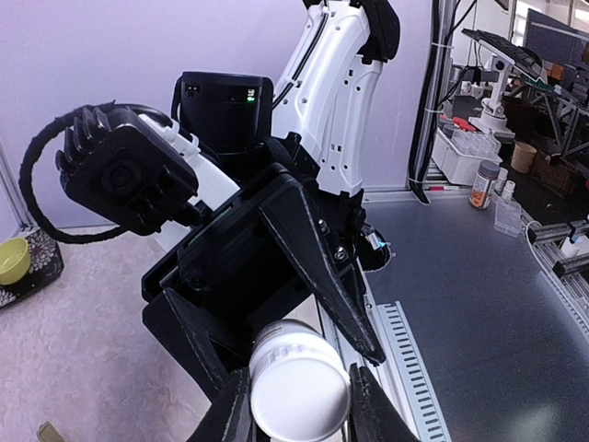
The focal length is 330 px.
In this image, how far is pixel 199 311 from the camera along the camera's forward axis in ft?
0.483

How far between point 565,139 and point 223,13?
3571mm

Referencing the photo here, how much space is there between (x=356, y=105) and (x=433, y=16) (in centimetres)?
35.6

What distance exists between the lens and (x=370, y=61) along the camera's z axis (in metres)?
0.353

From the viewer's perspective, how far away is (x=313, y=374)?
8.0 cm

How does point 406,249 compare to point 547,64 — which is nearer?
point 406,249

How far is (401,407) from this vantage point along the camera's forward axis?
13.75 inches

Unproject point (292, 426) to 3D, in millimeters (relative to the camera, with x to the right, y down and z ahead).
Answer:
(-1, 57, 78)

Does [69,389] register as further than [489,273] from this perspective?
No

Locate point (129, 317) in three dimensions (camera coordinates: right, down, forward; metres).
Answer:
(-0.263, 0.151, 0.454)

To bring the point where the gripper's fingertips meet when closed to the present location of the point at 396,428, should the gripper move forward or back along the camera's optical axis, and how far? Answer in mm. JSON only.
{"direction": "back", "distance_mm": 35}

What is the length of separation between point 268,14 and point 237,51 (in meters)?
0.089

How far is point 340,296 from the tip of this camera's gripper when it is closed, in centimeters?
3.4

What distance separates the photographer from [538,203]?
2164 mm

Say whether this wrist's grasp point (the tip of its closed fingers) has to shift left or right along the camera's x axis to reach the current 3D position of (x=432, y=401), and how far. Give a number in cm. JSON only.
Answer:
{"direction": "right", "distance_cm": 17.5}

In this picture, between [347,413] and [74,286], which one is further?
[74,286]

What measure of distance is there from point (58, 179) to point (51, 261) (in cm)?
22.7

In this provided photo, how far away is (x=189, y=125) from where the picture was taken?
0.654ft

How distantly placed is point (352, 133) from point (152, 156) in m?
0.337

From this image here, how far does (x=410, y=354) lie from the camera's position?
0.412 m

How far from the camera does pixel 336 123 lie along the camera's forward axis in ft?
1.312

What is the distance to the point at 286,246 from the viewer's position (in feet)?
0.415

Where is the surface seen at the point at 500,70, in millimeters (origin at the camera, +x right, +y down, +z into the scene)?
(502, -371, 631)

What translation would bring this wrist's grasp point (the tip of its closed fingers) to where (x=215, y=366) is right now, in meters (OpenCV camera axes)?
(-0.032, 0.005, 0.021)

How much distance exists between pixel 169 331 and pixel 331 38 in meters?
0.283

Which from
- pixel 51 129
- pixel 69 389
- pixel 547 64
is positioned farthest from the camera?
pixel 547 64

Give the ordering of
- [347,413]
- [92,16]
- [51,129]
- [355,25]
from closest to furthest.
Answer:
[347,413] < [51,129] < [355,25] < [92,16]
